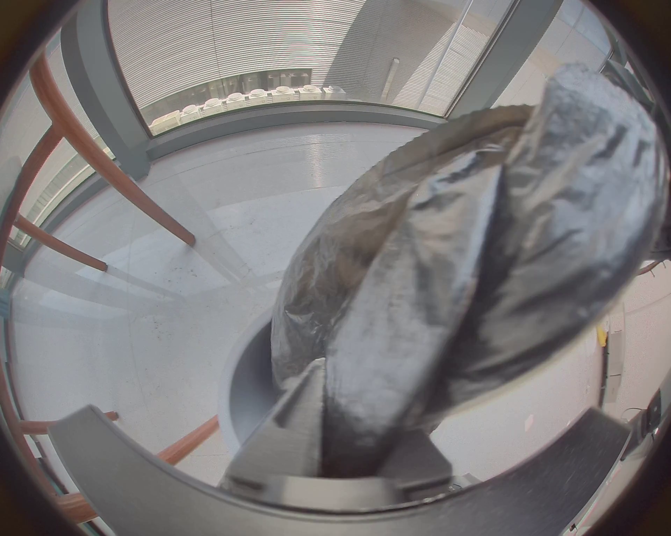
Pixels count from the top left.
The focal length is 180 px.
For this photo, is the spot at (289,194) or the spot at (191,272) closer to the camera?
The spot at (191,272)

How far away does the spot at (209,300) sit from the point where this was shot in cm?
~35.9 centimeters

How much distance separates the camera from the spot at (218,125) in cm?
~47.1 centimeters

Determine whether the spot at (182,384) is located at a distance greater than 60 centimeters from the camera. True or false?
False

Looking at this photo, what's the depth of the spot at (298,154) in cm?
~55.8 centimeters

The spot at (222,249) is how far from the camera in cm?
~40.6 centimeters

